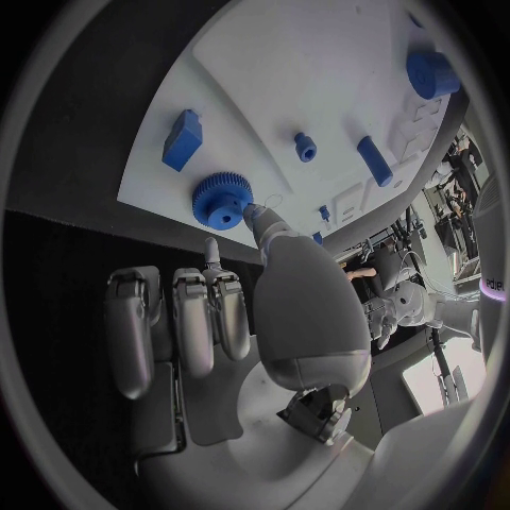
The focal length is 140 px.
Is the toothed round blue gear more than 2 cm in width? yes
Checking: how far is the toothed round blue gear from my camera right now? approximately 11.8 cm
